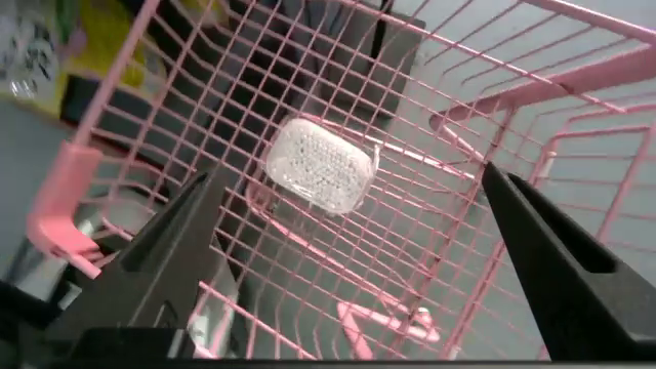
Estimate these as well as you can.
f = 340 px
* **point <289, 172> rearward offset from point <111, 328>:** 23.1 centimetres
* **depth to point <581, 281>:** 7.2 centimetres
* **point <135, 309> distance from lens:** 6.7 centimetres
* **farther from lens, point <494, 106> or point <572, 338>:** point <494, 106>
